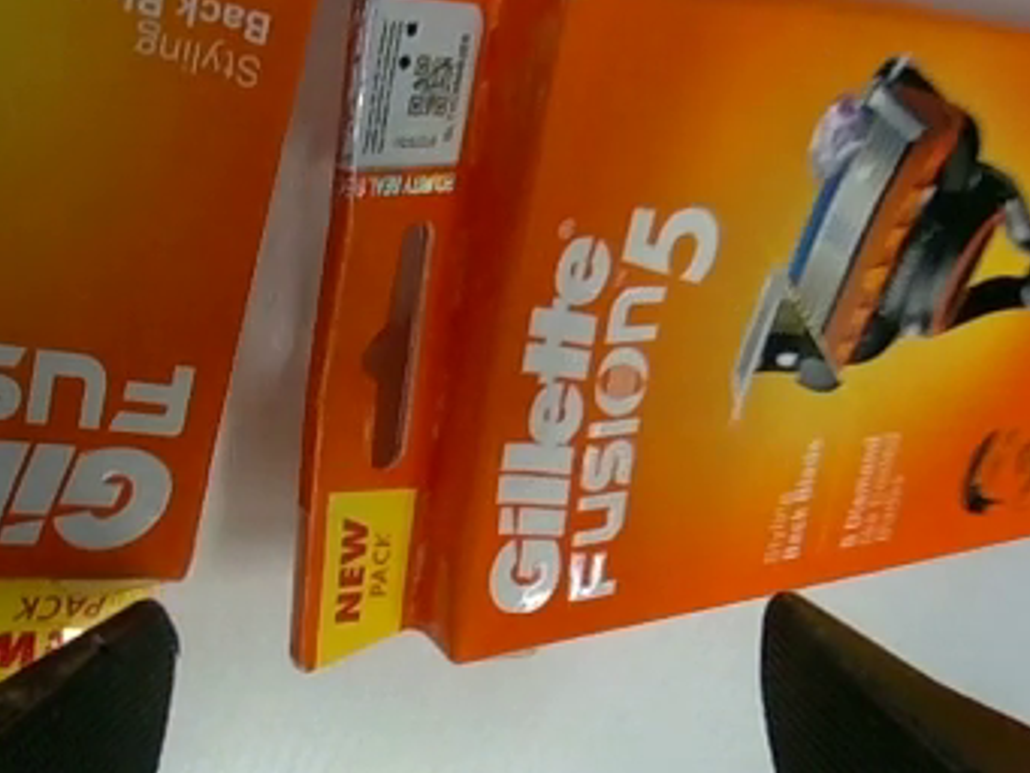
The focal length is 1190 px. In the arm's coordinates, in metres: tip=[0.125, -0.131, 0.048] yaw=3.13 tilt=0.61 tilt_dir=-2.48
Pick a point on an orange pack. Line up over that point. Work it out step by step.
Orange pack: pixel (735, 288)
Spot straight below the gripper: (370, 528)
Error right in the picture: about 0.060 m
Error up in the picture: about 0.027 m
Picture right, in the arm's axes = (cos(yaw), sin(yaw)) = (cos(3.13), sin(3.13)) = (-1.000, 0.012)
Picture up, in the arm's axes = (-sin(yaw), cos(yaw)) = (-0.012, -1.000)
Move = error right * picture right + error up * picture up = 0.060 * (-1.000, 0.012) + 0.027 * (-0.012, -1.000) = (-0.060, -0.026) m
New position = tip + move = (0.125, -0.131) + (-0.060, -0.026) = (0.065, -0.157) m
Distance to move = sqrt((-0.060)^2 + (-0.026)^2) = 0.065 m
Already lined up (within 0.02 m)? 0.065 >= 0.02, so no
